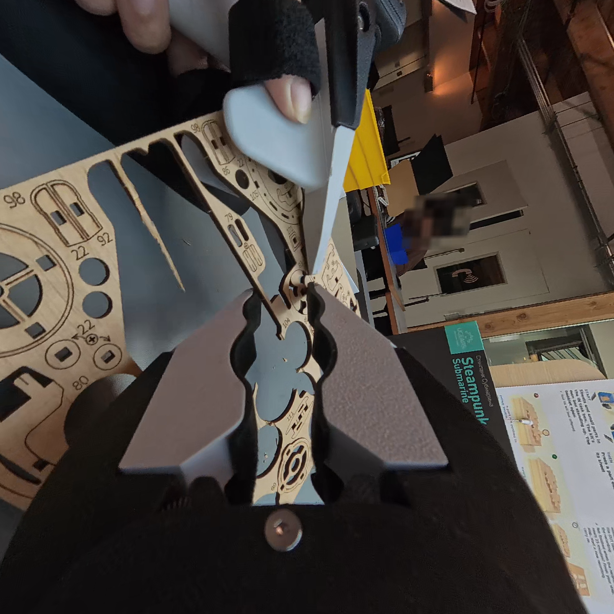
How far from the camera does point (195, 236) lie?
0.581ft

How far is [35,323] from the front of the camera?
82 mm

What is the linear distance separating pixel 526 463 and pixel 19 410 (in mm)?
592

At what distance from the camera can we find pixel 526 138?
4649 millimetres

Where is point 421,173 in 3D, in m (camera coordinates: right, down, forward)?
(0.728, -0.860, 2.083)

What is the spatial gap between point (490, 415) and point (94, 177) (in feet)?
1.497

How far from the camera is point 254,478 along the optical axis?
148 millimetres

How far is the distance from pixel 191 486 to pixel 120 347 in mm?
62

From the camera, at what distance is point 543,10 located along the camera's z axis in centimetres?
454.2

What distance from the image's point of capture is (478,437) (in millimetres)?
71

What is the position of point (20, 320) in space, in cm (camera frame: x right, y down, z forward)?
(-7.9, 0.4, 8.0)

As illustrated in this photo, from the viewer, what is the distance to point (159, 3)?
0.364 ft

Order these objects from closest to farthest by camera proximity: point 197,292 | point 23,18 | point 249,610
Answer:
point 249,610
point 23,18
point 197,292

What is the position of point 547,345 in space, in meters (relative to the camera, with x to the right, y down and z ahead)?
(2.793, 0.460, 3.799)

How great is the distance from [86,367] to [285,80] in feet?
0.400

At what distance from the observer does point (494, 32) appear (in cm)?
519.9

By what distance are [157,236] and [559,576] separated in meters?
0.137

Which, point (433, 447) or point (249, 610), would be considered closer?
point (249, 610)

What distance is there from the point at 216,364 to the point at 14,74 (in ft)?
0.411

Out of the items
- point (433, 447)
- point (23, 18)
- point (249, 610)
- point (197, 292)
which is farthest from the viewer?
point (197, 292)

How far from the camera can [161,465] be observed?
0.061 m
